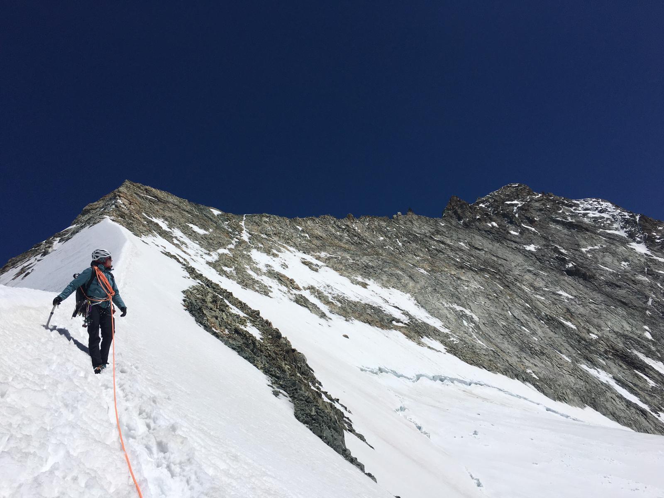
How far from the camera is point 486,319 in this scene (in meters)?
42.8

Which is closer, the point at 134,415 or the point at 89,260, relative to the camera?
the point at 134,415

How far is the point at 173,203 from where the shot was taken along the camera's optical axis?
44844mm

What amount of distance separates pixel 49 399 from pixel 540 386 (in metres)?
40.0

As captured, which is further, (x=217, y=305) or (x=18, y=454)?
(x=217, y=305)

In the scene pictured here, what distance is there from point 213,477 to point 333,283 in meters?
36.5

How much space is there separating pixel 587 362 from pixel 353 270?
31630mm

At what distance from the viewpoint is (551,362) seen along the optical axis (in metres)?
38.6

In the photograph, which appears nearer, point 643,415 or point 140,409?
point 140,409

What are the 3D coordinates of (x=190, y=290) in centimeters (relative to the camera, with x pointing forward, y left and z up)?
(1609, 676, -197)

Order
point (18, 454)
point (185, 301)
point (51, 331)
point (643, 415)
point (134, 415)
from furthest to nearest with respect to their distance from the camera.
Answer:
point (643, 415) > point (185, 301) > point (51, 331) > point (134, 415) > point (18, 454)

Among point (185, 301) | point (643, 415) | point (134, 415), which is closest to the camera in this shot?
point (134, 415)

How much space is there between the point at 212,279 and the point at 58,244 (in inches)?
443

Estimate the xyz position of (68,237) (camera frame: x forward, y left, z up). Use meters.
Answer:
(25.17, 19.72, 0.88)

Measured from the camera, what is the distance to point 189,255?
28.5 m

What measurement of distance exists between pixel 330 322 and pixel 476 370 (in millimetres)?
14083

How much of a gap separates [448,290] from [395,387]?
26.5m

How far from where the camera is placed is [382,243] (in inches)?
2345

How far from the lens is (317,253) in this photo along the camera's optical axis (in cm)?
4834

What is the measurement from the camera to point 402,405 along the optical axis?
18844 millimetres

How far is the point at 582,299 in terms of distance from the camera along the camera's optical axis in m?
60.4

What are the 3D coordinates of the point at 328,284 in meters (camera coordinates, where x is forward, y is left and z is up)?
(39.44, 0.41, -4.16)

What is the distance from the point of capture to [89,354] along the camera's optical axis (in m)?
6.00
